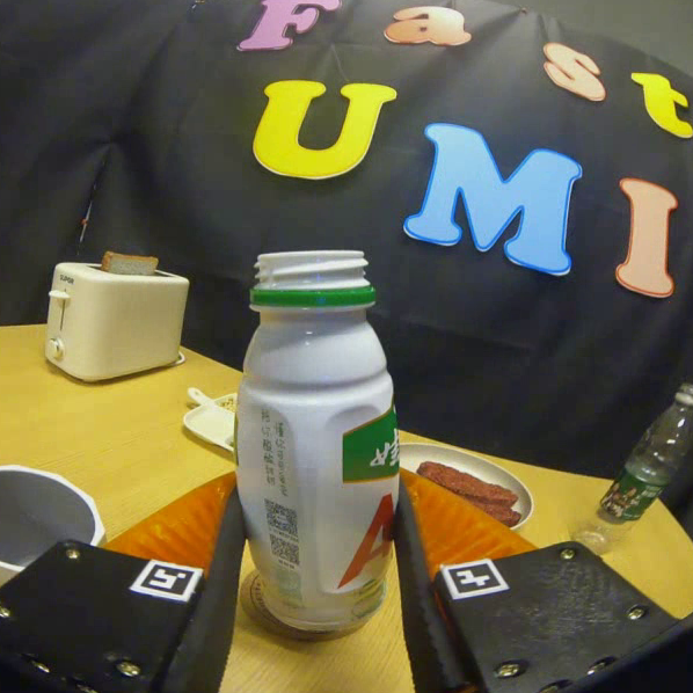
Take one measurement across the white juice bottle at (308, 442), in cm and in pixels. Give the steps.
True size ~ 4.7 cm
Opposite edges: (235, 442), (398, 442)
Size in pixels = 398 - 235 = 163 px
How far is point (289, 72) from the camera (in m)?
0.683
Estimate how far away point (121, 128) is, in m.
0.721
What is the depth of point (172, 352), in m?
0.586
